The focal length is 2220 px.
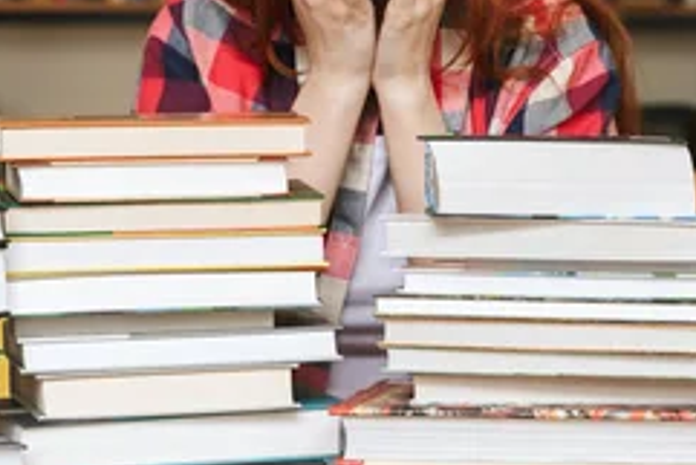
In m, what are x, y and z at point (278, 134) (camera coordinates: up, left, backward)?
(0.06, 0.04, -1.33)

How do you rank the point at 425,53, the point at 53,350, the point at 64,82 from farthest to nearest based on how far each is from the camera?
the point at 64,82 → the point at 425,53 → the point at 53,350

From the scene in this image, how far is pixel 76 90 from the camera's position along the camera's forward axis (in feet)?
19.9

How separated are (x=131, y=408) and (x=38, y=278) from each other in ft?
0.30

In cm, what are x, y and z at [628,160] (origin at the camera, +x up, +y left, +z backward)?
(4, -16, -130)

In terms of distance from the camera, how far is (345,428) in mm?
1286

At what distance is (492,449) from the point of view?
1.28 m

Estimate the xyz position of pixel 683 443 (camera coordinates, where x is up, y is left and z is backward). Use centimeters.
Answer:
(-12, -19, -126)

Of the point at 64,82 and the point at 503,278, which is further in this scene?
the point at 64,82

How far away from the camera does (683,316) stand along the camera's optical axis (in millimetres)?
1268

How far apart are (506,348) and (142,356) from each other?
0.21 metres

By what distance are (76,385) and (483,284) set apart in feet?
0.80

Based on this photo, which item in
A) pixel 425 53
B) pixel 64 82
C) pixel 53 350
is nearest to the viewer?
pixel 53 350

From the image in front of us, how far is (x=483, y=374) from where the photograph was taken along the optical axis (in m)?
1.30

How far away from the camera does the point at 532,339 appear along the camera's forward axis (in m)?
1.29

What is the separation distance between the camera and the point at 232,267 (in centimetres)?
131

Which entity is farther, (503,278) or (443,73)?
(443,73)

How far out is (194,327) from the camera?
1.31 meters

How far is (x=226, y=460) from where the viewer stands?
51.4 inches

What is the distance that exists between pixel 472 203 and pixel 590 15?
2.23 ft

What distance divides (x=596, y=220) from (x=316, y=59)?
0.53 m

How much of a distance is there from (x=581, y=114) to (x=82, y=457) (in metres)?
0.74
